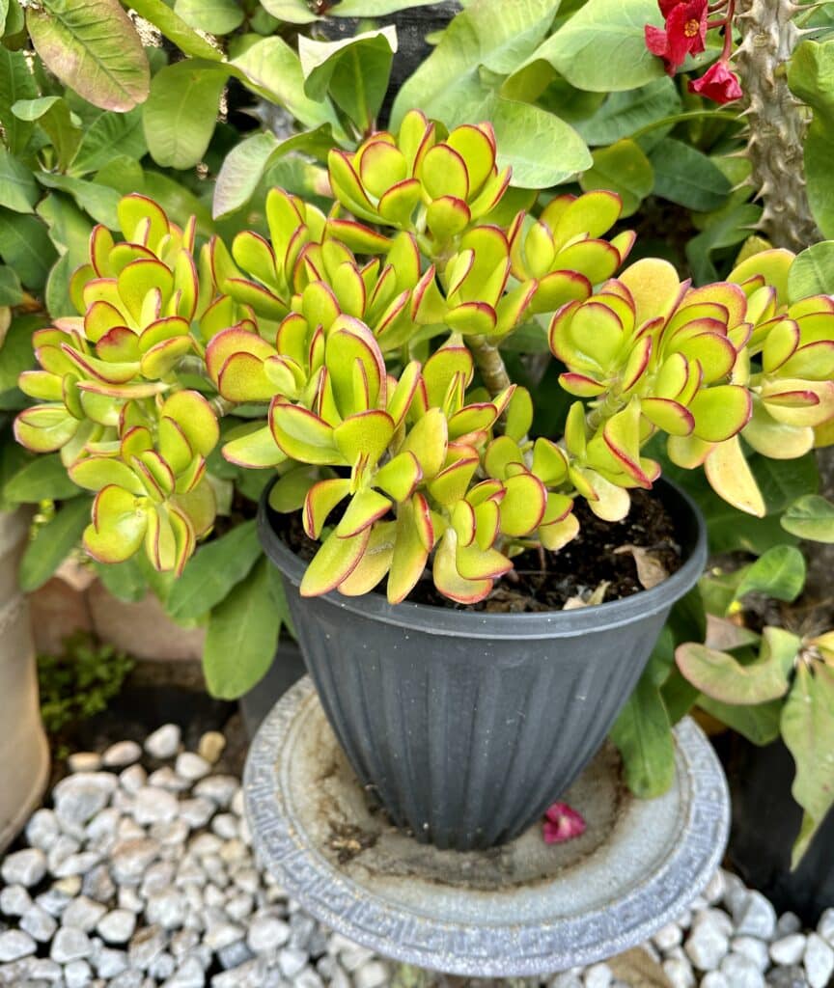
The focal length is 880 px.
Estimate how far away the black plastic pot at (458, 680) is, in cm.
64.0
